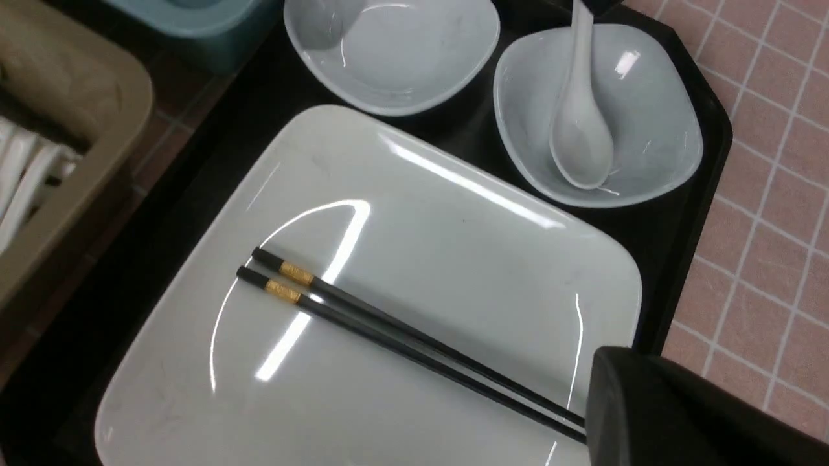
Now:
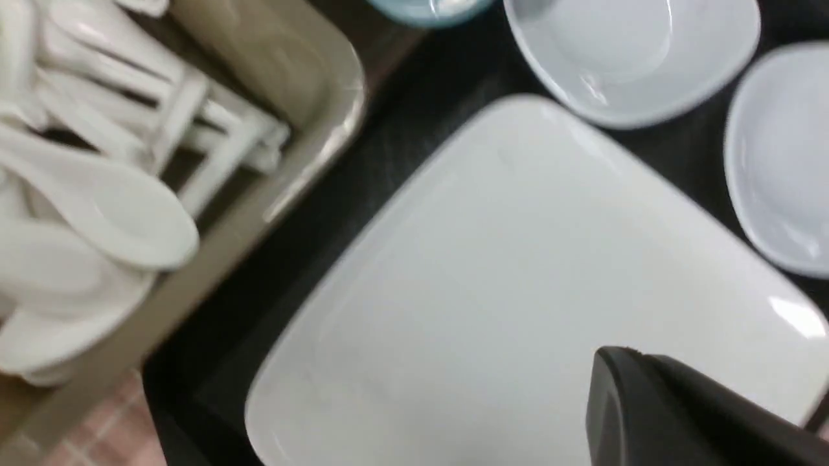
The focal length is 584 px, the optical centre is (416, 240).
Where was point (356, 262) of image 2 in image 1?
[195, 273]
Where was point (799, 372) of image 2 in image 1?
[615, 296]
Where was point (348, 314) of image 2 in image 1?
[193, 322]
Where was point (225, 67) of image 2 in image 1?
[65, 136]
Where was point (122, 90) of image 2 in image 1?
out of view
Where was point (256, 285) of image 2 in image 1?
[105, 314]
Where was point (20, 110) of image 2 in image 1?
out of view
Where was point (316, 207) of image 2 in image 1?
[157, 237]
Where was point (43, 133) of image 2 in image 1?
out of view
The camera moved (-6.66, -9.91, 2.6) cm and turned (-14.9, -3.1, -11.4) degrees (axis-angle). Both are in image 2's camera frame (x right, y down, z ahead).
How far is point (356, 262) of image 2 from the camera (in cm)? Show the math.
Same point in image 1: (195, 273)
Lens distortion: small
With the camera's turn undone = (195, 273) rotated by (14.9, 3.1, 11.4) degrees = (238, 79)
Parallax in y = 79 - 262 = -183 px
Pixels from centre = 79 - 240 = -161 px
Depth = (focal length · move down - pixels from centre · move ahead) / parallax = (584 · (-9.91) - (-161) · 2.6) / (-183) = (-5787.44 - (-418.6)) / (-183) = -5368.84 / (-183) = 29.3 cm
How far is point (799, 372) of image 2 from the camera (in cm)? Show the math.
Same point in image 1: (615, 296)
Lens distortion: small
With the camera's turn undone = (615, 296) rotated by (14.9, 3.1, 11.4) degrees = (651, 186)
Parallax in y = 186 - 372 = -186 px
Pixels from centre = 186 - 240 = -54 px
Depth = (focal length · move down - pixels from centre · move ahead) / parallax = (584 · (-9.91) - (-54) · 2.6) / (-186) = (-5787.44 - (-140.4)) / (-186) = -5647.04 / (-186) = 30.4 cm
